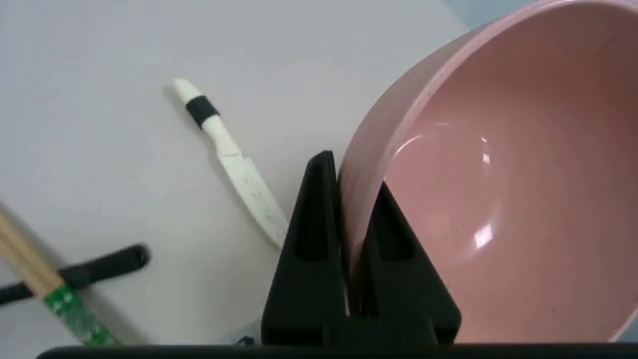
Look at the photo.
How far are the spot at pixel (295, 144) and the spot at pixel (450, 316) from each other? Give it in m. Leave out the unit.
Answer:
0.297
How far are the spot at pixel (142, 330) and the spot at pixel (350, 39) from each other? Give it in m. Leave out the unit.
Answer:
0.448
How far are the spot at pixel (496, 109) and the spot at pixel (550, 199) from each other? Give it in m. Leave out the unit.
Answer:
0.052
